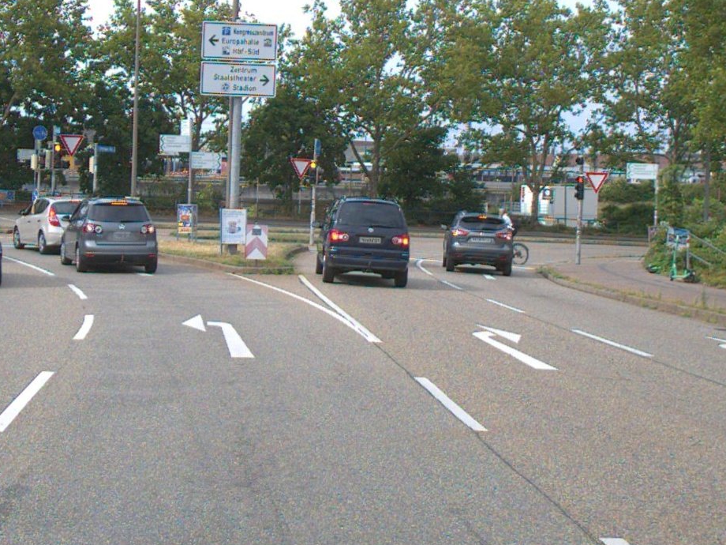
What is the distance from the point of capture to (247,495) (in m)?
6.88

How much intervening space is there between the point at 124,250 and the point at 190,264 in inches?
120

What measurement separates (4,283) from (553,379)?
1306cm

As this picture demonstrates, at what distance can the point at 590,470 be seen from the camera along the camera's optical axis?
314 inches

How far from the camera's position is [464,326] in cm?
1749

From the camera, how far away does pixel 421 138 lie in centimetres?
7913

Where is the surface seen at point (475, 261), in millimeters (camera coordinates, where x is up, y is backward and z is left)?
(312, -35678, -3068)

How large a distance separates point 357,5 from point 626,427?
65755mm

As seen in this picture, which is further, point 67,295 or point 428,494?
point 67,295

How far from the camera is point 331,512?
6.53 meters

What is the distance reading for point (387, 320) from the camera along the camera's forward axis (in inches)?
692

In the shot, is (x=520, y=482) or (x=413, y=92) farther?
(x=413, y=92)

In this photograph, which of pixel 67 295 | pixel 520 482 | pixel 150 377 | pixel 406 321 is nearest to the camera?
pixel 520 482

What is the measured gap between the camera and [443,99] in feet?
239

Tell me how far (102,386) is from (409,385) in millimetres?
2674

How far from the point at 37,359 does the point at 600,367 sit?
575 cm

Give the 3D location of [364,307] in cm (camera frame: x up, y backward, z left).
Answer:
(-50, -1966, -1)

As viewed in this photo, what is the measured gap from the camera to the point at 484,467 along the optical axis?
791 cm

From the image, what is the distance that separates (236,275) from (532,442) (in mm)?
18116

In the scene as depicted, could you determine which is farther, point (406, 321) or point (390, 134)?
point (390, 134)

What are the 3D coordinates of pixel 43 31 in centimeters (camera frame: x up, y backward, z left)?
(1133, -6155, 1576)

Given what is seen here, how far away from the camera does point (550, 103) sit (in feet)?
253

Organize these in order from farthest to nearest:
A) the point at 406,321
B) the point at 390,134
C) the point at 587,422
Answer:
the point at 390,134 → the point at 406,321 → the point at 587,422
